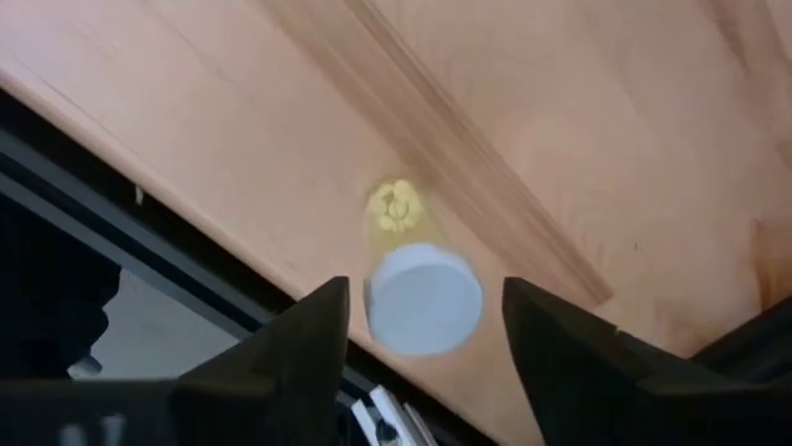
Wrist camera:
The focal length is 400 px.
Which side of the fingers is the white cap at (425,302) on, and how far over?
0.004 m left

